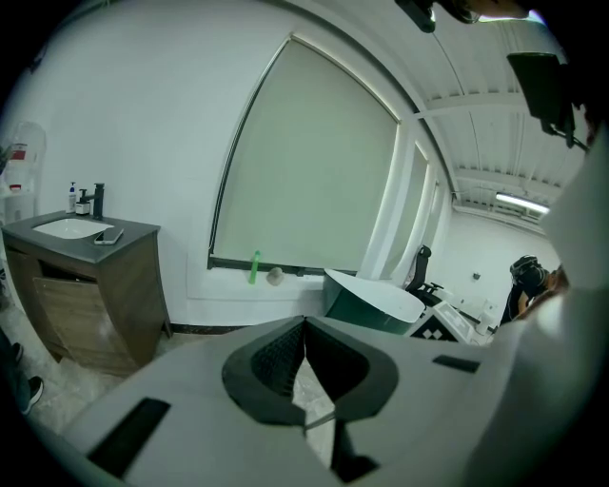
The camera is separated from the surface at (309, 126) by 93 centimeters.
The camera is separated from the surface at (202, 221) by 68 centimeters.
The vector from the surface at (262, 168) to the surface at (423, 216) has a length of 250 centimeters.
Comparing the surface at (322, 177) with the surface at (262, 168), the object at greater depth is the surface at (322, 177).
For the surface at (433, 246) versus the surface at (423, 216), closer to the camera is the surface at (423, 216).
The surface at (224, 294) has a depth from the camera of 85 centimeters.
Going straight from the surface at (202, 221) to the surface at (322, 177) covers 93 centimeters.
